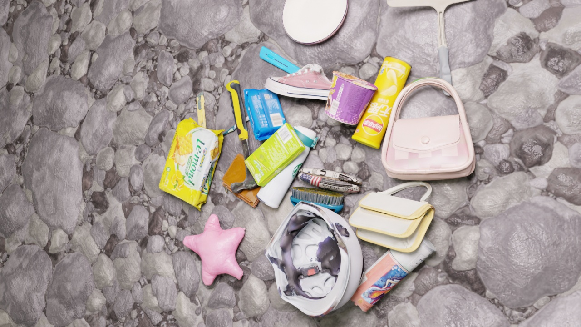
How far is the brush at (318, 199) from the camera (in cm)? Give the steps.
Edge pixels: (291, 194), (343, 203)
Physical size across the line of sight ≈ 13.3 cm
Size in pixels = sqrt((343 - 291)^2 + (203 - 194)^2) = 53 px
Focal length ≈ 420 px
Depth = focal length * physical size / size in pixels = 420 * 13.3 / 53 = 105.4 cm
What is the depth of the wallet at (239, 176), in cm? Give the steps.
Edge pixels: (222, 177), (259, 201)
Physical size across the line of sight ≈ 12.2 cm
Size in pixels = sqrt((259 - 222)^2 + (201 - 177)^2) = 44 px
Depth = focal length * physical size / size in pixels = 420 * 12.2 / 44 = 116.5 cm
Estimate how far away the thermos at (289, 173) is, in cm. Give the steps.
Edge pixels: (308, 128), (266, 205)
Physical size across the line of sight ≈ 23.0 cm
Size in pixels = sqrt((308 - 266)^2 + (205 - 128)^2) = 88 px
Depth = focal length * physical size / size in pixels = 420 * 23.0 / 88 = 109.8 cm
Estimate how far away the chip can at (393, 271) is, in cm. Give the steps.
Edge pixels: (354, 303), (426, 239)
Physical size across the line of sight ≈ 22.0 cm
Size in pixels = sqrt((426 - 354)^2 + (303 - 239)^2) = 96 px
Depth = focal length * physical size / size in pixels = 420 * 22.0 / 96 = 96.2 cm
